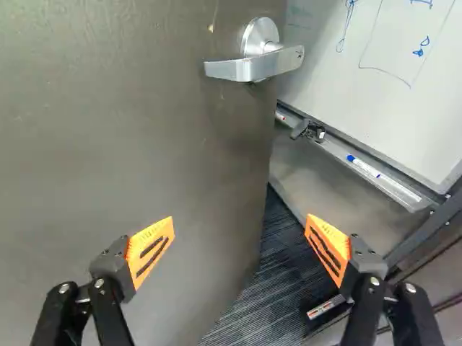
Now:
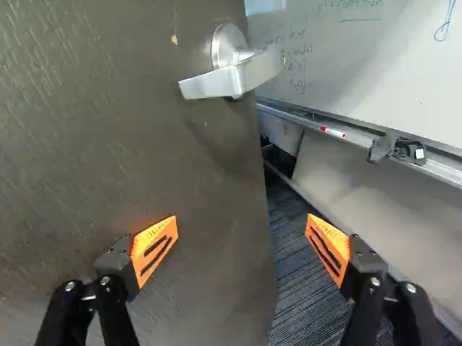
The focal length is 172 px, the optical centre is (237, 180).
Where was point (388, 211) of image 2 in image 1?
[313, 184]
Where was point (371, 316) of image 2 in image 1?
on the gripper
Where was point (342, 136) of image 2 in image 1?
[282, 119]
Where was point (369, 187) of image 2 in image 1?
[304, 165]
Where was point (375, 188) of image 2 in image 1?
[308, 166]
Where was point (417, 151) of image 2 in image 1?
[321, 133]
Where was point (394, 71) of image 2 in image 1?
[315, 72]
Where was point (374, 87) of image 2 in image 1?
[305, 82]
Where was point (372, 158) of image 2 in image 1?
[292, 135]
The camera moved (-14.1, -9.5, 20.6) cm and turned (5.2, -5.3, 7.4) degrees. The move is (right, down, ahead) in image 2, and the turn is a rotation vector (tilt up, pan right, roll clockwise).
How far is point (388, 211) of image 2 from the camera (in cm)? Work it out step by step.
In image 1: (313, 184)
Lens distortion: small
Without the rotation = (313, 184) rotated by (-5.2, 5.3, -7.4) degrees = (334, 189)
Disparity in x = 334 - 388 = -54 px
Pixels from centre = 334 - 237 = 97 px
Depth = (focal length · move right - pixels from centre · move ahead) / disparity = (172 · (-14.1) - 97 · 20.6) / (-54) = (-2425.2 - 1998.2) / (-54) = -4423.4 / (-54) = 81.9 cm
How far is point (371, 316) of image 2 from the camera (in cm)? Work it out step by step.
In image 1: it moves with the camera, so can't triangulate
Estimated depth ≈ 8.5 cm
